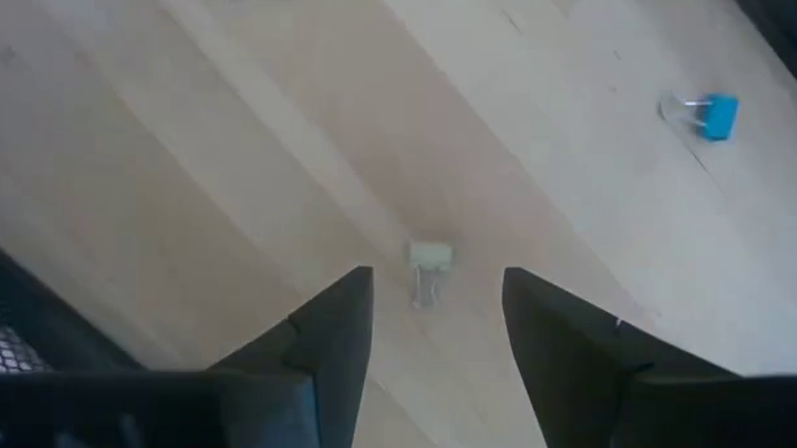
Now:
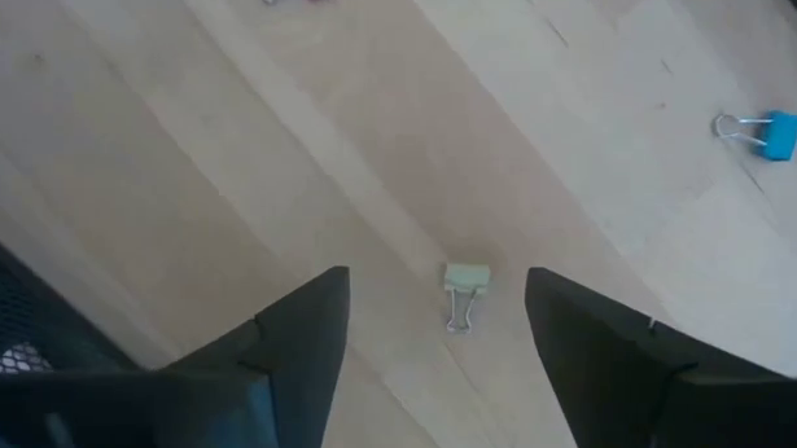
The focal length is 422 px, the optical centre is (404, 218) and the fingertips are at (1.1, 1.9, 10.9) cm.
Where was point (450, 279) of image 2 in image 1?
[415, 258]
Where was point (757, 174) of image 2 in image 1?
[700, 152]
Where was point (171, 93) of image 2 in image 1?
[149, 90]
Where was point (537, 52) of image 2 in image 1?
[495, 42]
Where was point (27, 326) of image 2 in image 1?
[10, 317]
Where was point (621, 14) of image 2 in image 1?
[573, 5]
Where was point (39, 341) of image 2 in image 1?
[22, 330]
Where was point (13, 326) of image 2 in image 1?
out of view
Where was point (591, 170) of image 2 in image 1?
[547, 153]
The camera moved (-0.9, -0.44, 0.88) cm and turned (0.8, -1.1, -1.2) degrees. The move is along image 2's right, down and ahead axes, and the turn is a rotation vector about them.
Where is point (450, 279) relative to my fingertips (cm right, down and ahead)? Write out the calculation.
Same point in image 1: (415, 258)
Lens distortion: small
Without the rotation = (415, 258) rotated by (-0.8, 1.1, 1.2) degrees = (422, 264)
Shift in x = 422 - 450 = -28 px
Pixels from centre = 422 - 404 = 18 px
Depth = (focal length * move right - pixels from centre * move ahead) / shift = (422 * (-0.9) - 18 * 0.88) / (-28) = (-379.8 - 15.84) / (-28) = -395.64 / (-28) = 14.1 cm
Right of the camera = (x - centre x) * depth / focal length = (450 - 404) * 14.1 / 422 = 1.5 cm
Down from the camera = (y - centre y) * depth / focal length = (279 - 218) * 14.1 / 422 = 2.0 cm
Offset = (right, down, depth) - fingertips = (1.5, 2.0, 14.1) - (1.1, 1.9, 10.9) = (0.4, 0.1, 3.2) cm
Between the fingers? no
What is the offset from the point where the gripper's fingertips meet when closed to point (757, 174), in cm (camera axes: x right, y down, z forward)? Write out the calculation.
Same point in image 1: (700, 152)
Lens distortion: small
Without the rotation = (700, 152) rotated by (-0.8, 1.1, 1.2) degrees = (713, 164)
Shift in x = 713 - 757 = -44 px
Pixels from centre = 713 - 404 = 309 px
Depth = (focal length * move right - pixels from centre * move ahead) / shift = (422 * (-0.9) - 309 * 0.88) / (-44) = (-379.8 - 271.92) / (-44) = -651.72 / (-44) = 14.8 cm
Right of the camera ≈ 12.6 cm
Down from the camera ≈ -1.6 cm
Offset = (right, down, depth) - fingertips = (12.6, -1.6, 14.8) - (1.1, 1.9, 10.9) = (11.5, -3.5, 3.9) cm
Between the fingers? no
